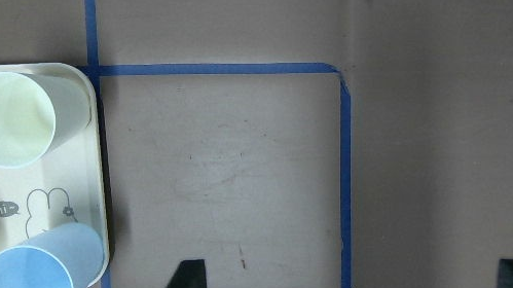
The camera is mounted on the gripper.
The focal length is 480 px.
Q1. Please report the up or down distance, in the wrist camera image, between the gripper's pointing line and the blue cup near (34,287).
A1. 0.149 meters down

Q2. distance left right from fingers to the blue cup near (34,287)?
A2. 0.278 meters to the left

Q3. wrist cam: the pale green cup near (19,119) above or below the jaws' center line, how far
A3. 0.002 meters up

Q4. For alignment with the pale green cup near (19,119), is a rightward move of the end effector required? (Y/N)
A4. N

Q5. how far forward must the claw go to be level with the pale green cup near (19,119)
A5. 0.298 meters

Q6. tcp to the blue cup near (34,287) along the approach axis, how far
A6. 0.262 meters

